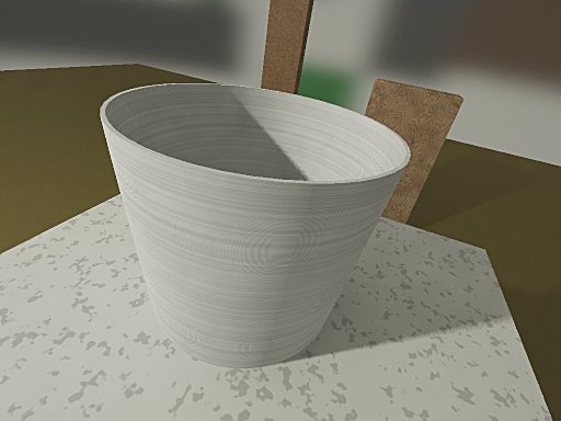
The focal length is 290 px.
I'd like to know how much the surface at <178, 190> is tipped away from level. 86 deg
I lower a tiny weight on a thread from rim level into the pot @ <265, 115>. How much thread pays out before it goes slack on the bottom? 0.18 metres
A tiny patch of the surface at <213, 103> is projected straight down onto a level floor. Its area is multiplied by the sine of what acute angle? 4 deg
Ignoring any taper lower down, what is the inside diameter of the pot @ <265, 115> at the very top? 0.22 metres
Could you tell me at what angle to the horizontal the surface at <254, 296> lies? 85 deg
